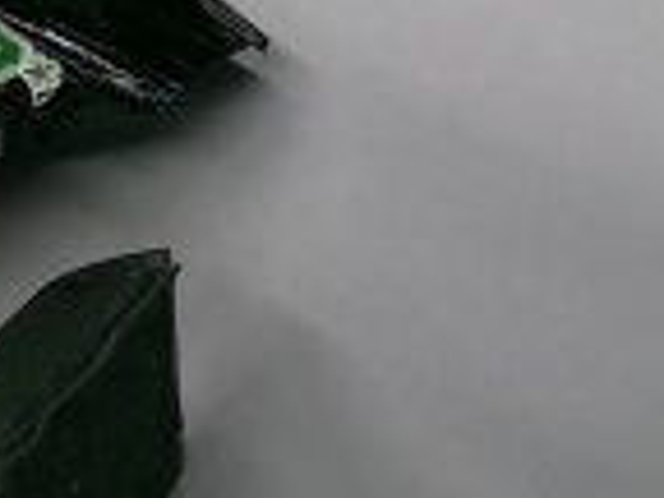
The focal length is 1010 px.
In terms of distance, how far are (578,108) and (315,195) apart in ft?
0.113

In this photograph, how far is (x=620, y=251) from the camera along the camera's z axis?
4.44 inches

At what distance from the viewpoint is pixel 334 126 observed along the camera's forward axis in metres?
0.124

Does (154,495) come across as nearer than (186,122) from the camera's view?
Yes

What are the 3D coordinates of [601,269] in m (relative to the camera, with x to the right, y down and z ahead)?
(0.031, 0.002, 0.112)

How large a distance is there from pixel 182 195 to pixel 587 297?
4.9 centimetres

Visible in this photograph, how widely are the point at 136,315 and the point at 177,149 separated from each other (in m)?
0.047

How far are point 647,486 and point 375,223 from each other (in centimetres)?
4.2

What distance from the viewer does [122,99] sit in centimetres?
10.5

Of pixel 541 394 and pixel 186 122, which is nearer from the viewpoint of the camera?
pixel 541 394

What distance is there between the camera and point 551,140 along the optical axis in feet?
0.396

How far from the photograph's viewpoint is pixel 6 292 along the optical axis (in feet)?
0.383

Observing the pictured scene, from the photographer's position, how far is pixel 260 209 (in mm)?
119

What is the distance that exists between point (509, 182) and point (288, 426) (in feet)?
0.128

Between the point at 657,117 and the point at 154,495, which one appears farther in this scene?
the point at 657,117

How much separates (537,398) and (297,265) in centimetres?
3.1

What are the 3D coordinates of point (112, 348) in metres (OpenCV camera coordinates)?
(-0.016, 0.007, 0.076)

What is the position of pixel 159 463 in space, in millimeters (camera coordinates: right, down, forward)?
(-15, 19, 93)

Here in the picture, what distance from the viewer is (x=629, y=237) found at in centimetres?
11.4

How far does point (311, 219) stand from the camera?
11.8cm

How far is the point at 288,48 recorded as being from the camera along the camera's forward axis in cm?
13.0
